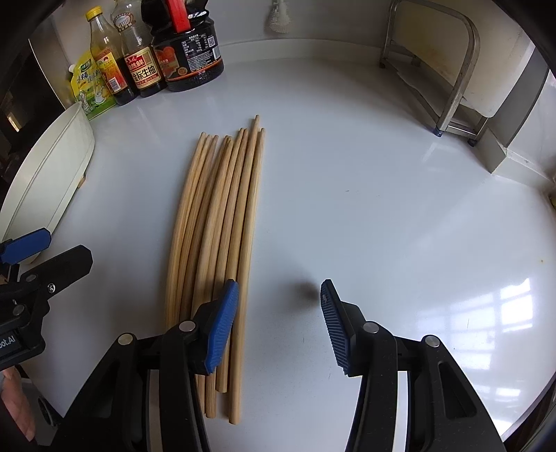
Query: Tell me which of the white counter at (382, 209) and pixel (431, 138) sits nearer to the lens. Return JSON.
Result: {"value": "white counter at (382, 209)"}
Query: Can you measure pixel (166, 178) to the white counter at (382, 209)? Answer in inches. Return JSON.
Result: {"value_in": 7.4}
Query: Which of these is closer to the viewer: pixel (377, 236) or pixel (291, 125)? Return JSON.
Result: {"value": "pixel (377, 236)"}
Query: How far apart, point to point, are pixel (301, 283) and pixel (431, 138)? Answer in inches. Return JSON.
Result: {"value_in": 8.8}
Query: Camera-to-pixel (166, 178) range? Answer in inches. Return JSON.
Result: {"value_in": 6.8}
Query: Estimate the distance from the camera to pixel (262, 302). Answer in inches. Return JSON.
Result: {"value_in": 5.0}
Query: How much distance separates the camera from pixel (301, 283)? Answer in inches. Return JSON.
Result: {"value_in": 5.1}
